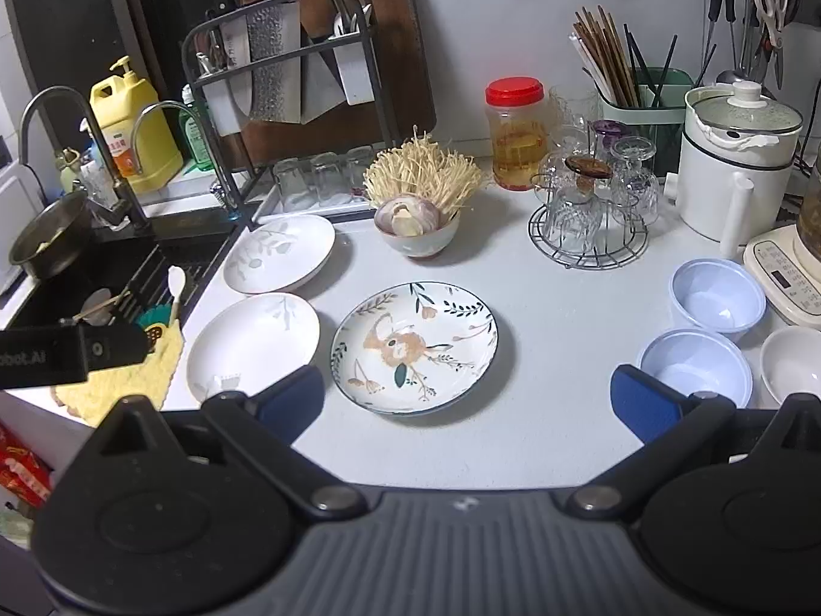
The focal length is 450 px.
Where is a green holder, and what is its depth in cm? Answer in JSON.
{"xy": [648, 99], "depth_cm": 64.0}
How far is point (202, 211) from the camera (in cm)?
84.4
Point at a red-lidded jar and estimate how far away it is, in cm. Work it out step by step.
Pixel: (515, 132)
Edge pixels: (514, 76), (519, 190)
Size in pixels = sqrt((519 - 514)**2 + (190 - 76)**2) = 114 px
Real size ~ 18.7 cm
Distance = focal length * real size / size in pixels = 450 * 18.7 / 114 = 73.8 cm
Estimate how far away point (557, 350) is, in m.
0.476
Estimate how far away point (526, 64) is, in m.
0.696
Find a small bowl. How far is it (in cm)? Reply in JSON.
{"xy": [417, 231], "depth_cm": 55.6}
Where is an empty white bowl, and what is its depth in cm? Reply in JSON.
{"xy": [806, 369], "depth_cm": 38.0}
